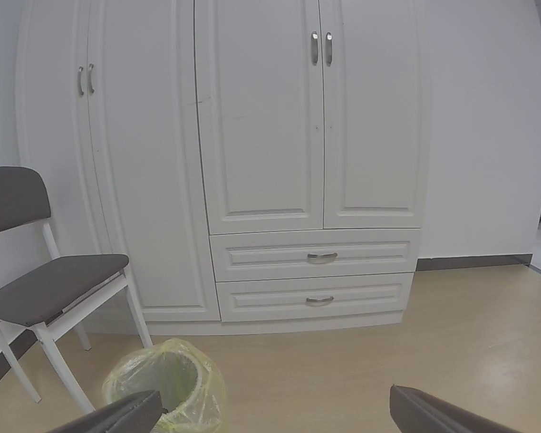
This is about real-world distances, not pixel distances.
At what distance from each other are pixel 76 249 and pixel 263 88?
3.039ft

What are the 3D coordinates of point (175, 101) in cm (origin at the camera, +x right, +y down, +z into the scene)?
(-30.1, -38.1, 75.3)

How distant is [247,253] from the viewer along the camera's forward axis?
0.86m

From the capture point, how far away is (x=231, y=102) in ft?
2.50

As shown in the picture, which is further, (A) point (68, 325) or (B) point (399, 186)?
(B) point (399, 186)

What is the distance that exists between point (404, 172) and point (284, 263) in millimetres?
538

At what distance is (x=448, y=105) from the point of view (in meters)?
1.25

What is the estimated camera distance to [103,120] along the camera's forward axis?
0.75 meters

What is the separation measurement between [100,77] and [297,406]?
49.71 inches

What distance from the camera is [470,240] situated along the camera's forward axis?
4.709ft

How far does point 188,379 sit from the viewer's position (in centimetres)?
51.3

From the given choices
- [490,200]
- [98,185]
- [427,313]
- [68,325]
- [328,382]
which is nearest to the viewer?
[68,325]

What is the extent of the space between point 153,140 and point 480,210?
1910 millimetres

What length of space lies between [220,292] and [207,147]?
0.52 m

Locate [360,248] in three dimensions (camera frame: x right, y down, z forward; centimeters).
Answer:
(33.1, 10.9, 86.9)

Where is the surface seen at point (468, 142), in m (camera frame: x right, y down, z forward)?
(1.213, -0.517, 1.291)

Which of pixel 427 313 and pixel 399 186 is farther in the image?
pixel 427 313

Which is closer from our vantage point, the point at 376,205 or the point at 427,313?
the point at 376,205

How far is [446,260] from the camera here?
1474 mm

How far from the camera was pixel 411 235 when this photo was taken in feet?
2.83

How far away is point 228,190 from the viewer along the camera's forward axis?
81.9 centimetres

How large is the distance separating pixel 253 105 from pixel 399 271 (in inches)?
31.52

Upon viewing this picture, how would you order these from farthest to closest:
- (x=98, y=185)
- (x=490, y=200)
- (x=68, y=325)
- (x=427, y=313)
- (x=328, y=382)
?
(x=490, y=200) → (x=427, y=313) → (x=98, y=185) → (x=328, y=382) → (x=68, y=325)
